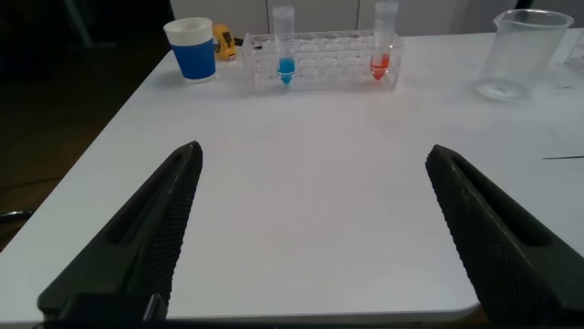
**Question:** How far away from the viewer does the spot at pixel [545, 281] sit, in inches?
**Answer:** Its depth is about 2.5 inches.

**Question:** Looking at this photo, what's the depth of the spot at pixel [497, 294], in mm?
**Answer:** 76 millimeters.

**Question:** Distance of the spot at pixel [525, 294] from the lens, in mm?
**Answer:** It's 67 millimeters away.

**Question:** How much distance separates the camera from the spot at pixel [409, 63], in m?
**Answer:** Depth: 0.538 meters.

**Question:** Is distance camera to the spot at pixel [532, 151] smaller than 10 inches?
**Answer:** no

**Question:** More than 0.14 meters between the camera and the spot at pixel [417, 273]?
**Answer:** yes

